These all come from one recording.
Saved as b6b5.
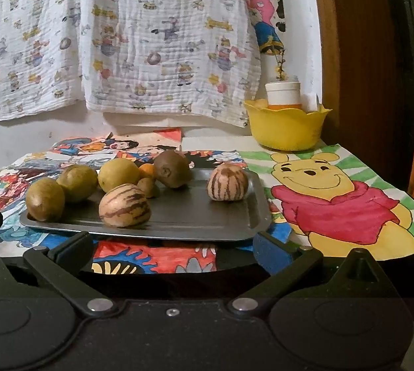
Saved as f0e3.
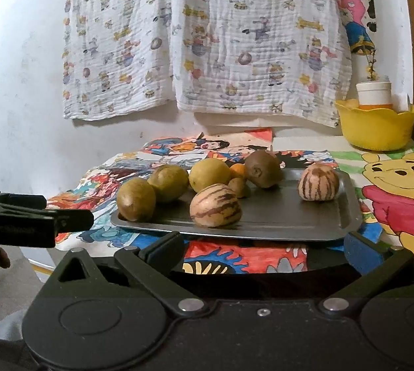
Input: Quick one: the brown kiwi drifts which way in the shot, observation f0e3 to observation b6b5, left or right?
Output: left
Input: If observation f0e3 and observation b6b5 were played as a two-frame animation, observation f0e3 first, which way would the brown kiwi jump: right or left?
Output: left
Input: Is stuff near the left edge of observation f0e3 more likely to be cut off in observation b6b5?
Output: yes
